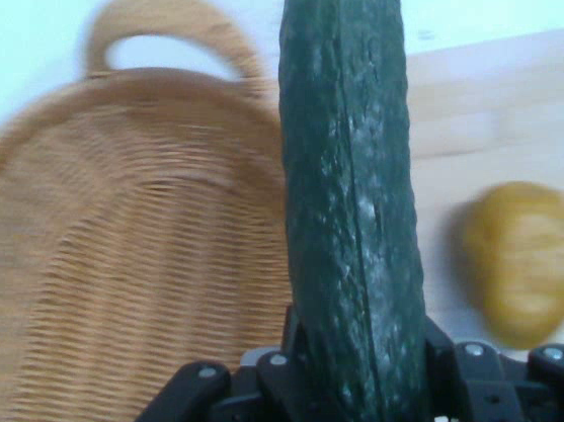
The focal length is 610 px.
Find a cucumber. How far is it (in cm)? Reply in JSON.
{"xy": [351, 225], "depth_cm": 14.1}
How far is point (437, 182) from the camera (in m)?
0.375
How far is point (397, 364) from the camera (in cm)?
13.7
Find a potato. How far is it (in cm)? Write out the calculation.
Location: (516, 263)
Opposite edges: (513, 182), (513, 346)
Size in the image = 346 - 182 = 164 px
Actual size: about 9.1 cm
Depth = focal length * actual size / size in the image = 610 * 9.1 / 164 = 33.8 cm
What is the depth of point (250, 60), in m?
0.370
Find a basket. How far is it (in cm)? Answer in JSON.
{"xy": [97, 327], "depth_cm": 39.4}
